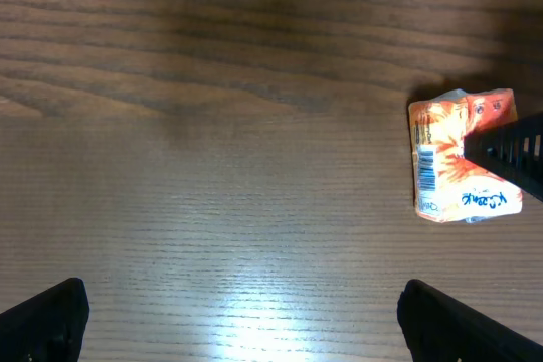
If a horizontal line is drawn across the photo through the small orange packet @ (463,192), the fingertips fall below it.
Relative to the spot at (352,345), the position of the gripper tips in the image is higher.
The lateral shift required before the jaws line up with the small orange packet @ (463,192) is 13 centimeters to the right.
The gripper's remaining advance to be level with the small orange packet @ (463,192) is 10 centimeters.
